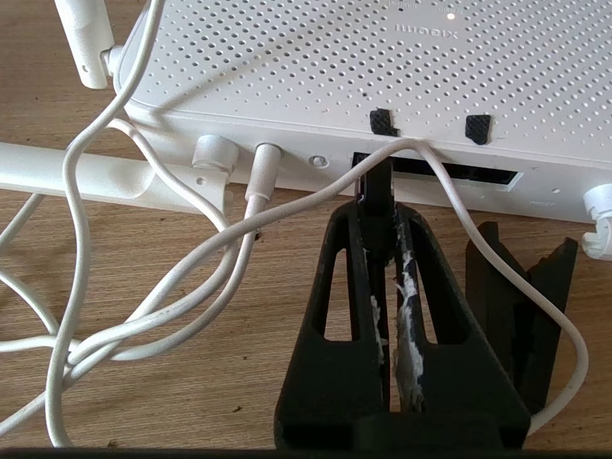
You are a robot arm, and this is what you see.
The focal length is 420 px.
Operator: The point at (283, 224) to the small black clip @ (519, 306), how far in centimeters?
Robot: 9.1 centimetres.
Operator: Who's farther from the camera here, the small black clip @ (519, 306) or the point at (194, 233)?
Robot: The point at (194, 233).
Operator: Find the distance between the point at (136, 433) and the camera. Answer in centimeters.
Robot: 13.4 centimetres.
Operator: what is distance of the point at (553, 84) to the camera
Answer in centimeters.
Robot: 14.9 centimetres.
